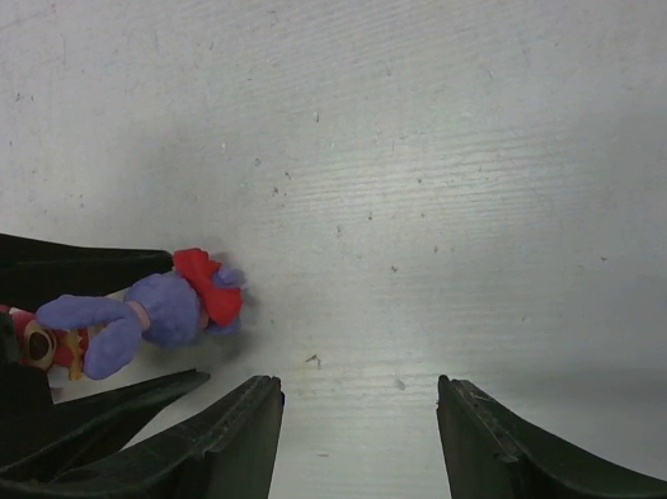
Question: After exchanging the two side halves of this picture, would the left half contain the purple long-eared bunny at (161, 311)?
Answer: no

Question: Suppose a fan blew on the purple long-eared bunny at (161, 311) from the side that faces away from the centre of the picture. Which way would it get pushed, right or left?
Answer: right

